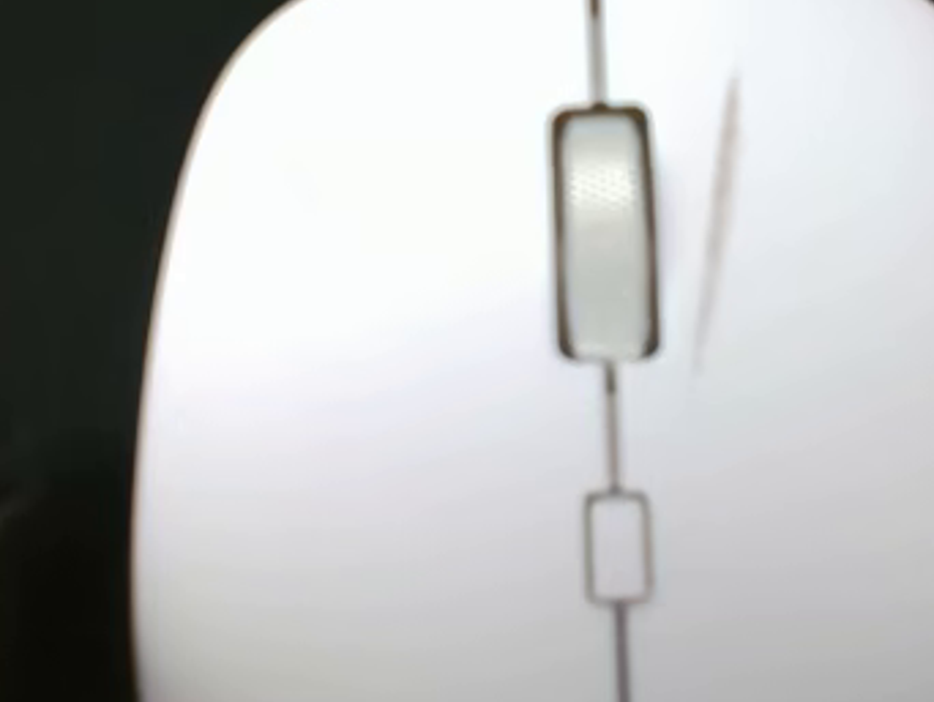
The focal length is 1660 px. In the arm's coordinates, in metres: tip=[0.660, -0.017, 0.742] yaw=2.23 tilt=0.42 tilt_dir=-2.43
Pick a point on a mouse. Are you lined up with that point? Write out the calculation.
Mouse: at (615, 400)
Going straight down, the gripper lands at: (570, 539)
Error right in the image: about 0.002 m
Error up in the image: about 0.014 m
Image right, in the arm's axes = (cos(yaw), sin(yaw)) = (cos(2.23), sin(2.23)) = (-0.612, 0.790)
Image up, in the arm's axes = (-sin(yaw), cos(yaw)) = (-0.790, -0.612)
Move = error right * image right + error up * image up = 0.002 * (-0.612, 0.790) + 0.014 * (-0.790, -0.612) = (-0.012, -0.007) m
New position = tip + move = (0.660, -0.017) + (-0.012, -0.007) = (0.648, -0.024) m
Length of the move = sqrt((-0.012)^2 + (-0.007)^2) = 0.014 m
Lined up (within 0.02 m)? 0.014 < 0.02, so yes
